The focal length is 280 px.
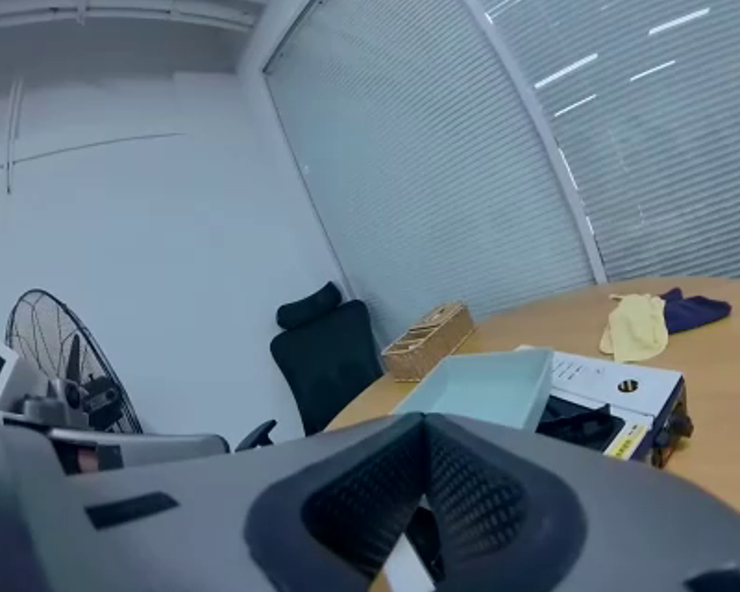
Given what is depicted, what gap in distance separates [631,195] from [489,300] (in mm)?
555

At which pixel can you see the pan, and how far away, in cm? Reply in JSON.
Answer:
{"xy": [487, 387], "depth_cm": 31.4}

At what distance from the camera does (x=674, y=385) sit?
6.60 inches

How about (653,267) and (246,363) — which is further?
(246,363)

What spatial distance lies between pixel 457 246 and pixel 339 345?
0.69 m

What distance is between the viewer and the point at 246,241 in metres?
1.34

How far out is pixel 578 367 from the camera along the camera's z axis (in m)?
0.28

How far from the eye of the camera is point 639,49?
32.9 centimetres

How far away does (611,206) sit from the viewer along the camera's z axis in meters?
0.54

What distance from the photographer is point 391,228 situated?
3.511ft

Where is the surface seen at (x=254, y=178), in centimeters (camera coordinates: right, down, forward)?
(-62.7, -59.8, 139.3)

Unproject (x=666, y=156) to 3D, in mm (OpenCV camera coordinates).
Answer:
(722, -339, 396)

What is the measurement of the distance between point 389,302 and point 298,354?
0.48m

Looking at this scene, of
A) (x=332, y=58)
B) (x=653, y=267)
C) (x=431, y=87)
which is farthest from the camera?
(x=332, y=58)

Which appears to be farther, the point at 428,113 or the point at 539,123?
the point at 428,113

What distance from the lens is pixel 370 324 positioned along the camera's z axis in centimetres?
135.4

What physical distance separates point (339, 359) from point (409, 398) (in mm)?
967

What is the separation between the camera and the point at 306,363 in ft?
4.23
